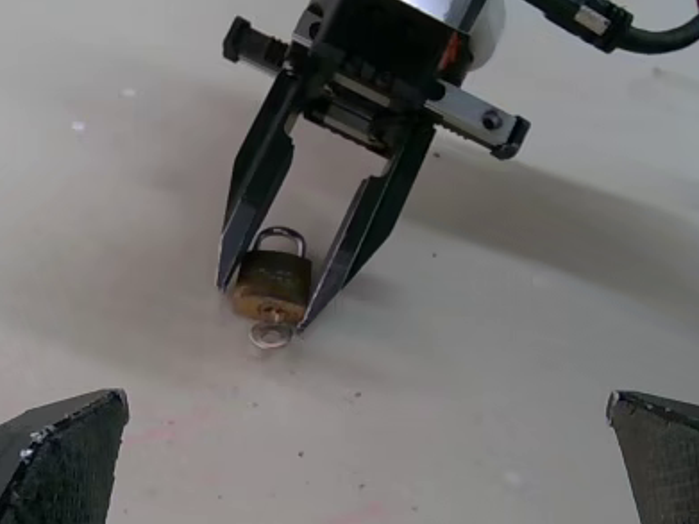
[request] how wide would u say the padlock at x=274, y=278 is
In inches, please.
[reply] 0.9 inches
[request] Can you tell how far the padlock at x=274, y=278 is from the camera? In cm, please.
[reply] 21.8 centimeters
